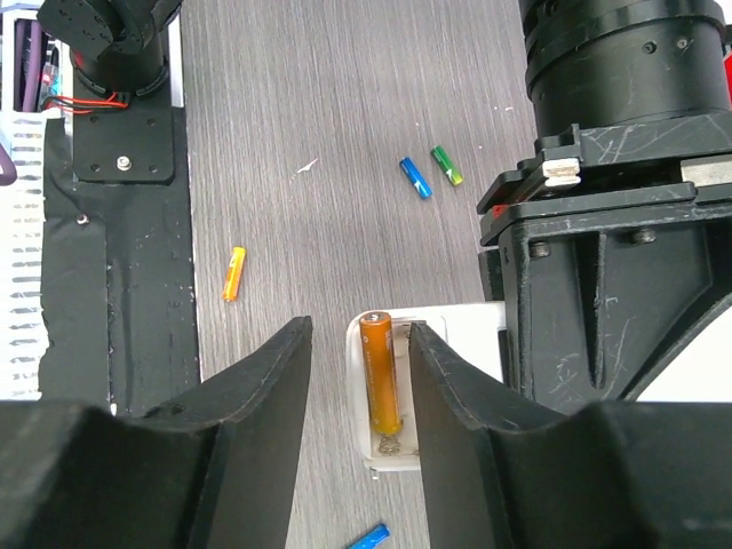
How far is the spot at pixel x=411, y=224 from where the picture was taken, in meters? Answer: around 0.420 m
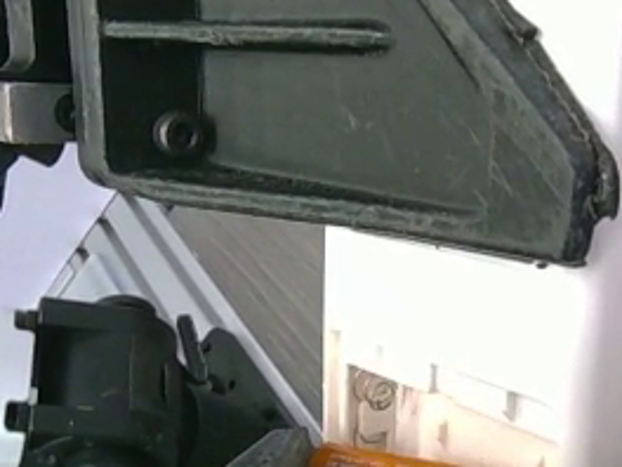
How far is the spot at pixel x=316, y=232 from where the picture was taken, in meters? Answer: around 0.569 m
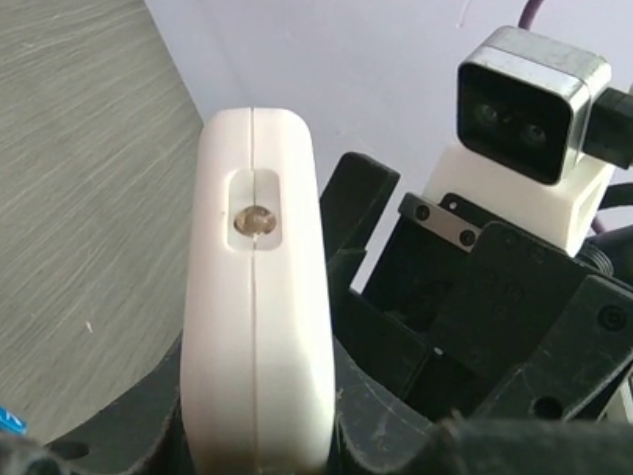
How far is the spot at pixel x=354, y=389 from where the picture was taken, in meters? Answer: around 0.090 m
